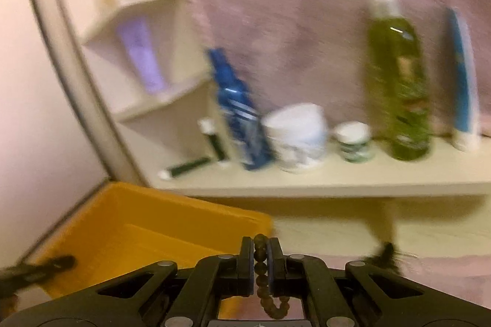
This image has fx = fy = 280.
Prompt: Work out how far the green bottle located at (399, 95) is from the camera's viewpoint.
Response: 21 cm

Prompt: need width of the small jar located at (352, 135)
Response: 3 cm

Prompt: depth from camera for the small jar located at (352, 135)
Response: 26 cm

